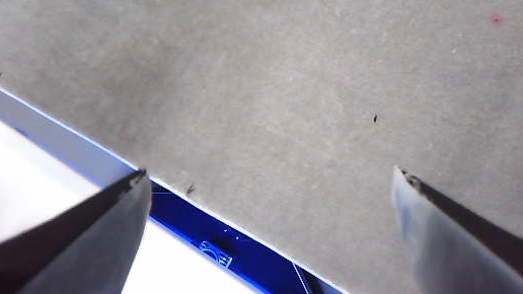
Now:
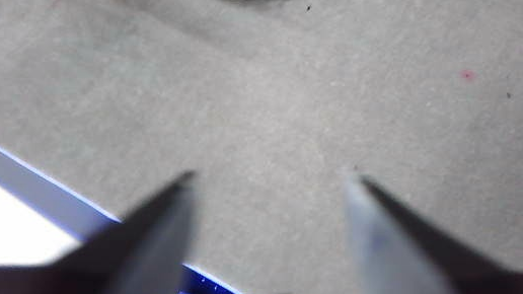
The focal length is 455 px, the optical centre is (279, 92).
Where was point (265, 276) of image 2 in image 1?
[284, 223]
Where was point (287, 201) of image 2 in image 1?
[306, 150]
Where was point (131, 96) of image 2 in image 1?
[147, 46]
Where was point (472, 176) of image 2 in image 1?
[498, 125]
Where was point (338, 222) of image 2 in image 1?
[357, 171]
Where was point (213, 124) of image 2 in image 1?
[230, 73]
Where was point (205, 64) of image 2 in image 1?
[221, 12]
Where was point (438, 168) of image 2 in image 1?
[462, 117]
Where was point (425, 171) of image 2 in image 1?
[448, 120]
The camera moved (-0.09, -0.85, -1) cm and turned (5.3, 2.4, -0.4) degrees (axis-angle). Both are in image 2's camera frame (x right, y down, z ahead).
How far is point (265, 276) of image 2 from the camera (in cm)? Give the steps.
Match in image 1: (284, 223)
Lens distortion: small
Without the rotation = (284, 223) rotated by (-5.3, -2.4, 0.4) degrees = (264, 270)
Parallax in y = 270 − 276 = -6 px, too small to triangulate
Depth ≈ 35.8 cm
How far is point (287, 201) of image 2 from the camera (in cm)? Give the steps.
Match in image 1: (306, 150)
Lens distortion: small
Without the rotation = (306, 150) rotated by (-5.3, -2.4, 0.4) degrees = (287, 193)
Parallax in y = 193 − 201 = -8 px, too small to triangulate
Depth ≈ 37.9 cm
